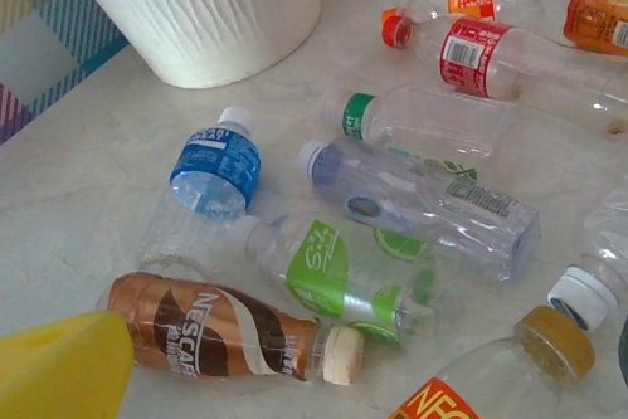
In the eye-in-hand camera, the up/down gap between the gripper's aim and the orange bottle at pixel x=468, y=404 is 0.135 metres down.
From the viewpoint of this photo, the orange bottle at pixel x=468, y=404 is 0.228 metres away.
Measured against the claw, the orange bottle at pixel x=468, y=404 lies right.
